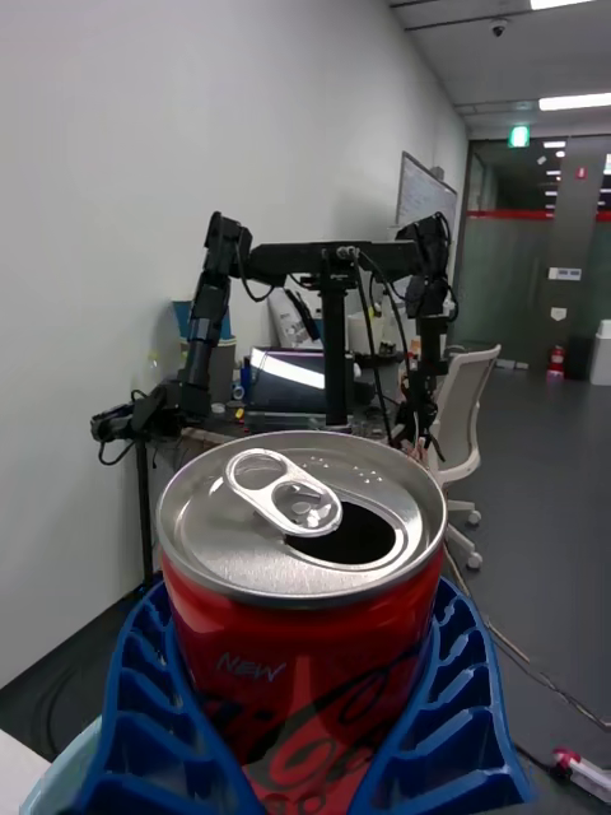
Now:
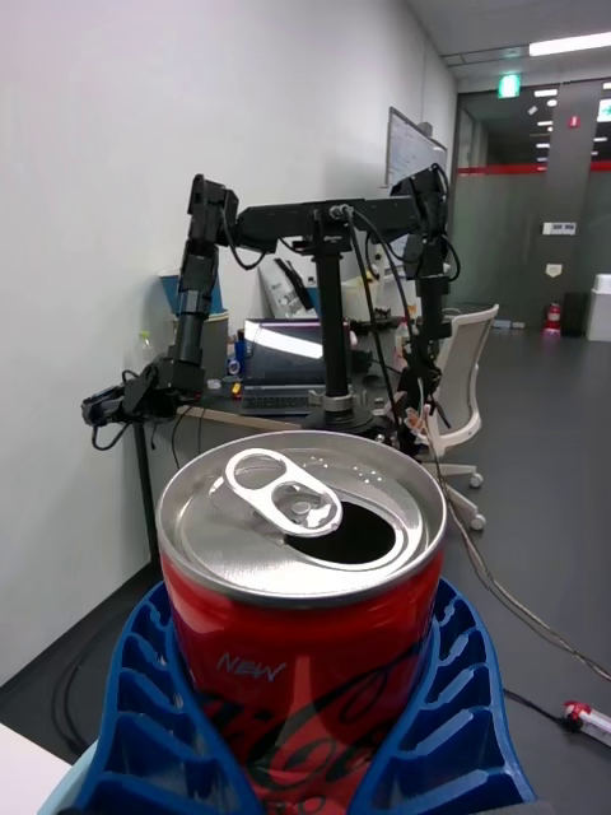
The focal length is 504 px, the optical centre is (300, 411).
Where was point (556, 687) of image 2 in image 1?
[547, 732]
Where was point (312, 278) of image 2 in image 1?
[319, 310]
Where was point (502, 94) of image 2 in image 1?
[512, 144]
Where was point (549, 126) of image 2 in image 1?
[557, 176]
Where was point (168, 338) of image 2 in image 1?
[177, 361]
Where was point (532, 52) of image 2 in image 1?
[542, 107]
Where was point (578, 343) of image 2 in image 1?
[581, 386]
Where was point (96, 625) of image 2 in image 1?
[85, 643]
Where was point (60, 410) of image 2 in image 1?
[66, 426]
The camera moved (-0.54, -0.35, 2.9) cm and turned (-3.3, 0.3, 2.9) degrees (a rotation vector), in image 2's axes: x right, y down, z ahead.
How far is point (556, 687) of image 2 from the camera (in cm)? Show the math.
Match in image 1: (547, 732)
Lens distortion: too large to triangulate
Estimated depth: about 142.5 cm
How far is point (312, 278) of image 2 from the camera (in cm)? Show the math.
Match in image 1: (319, 310)
Lens distortion: small
Without the rotation = (319, 310) rotated by (3.3, -0.3, -2.9) degrees = (311, 279)
Parallax in x = 311 - 312 = -1 px, too small to triangulate
Estimated depth: about 263.5 cm
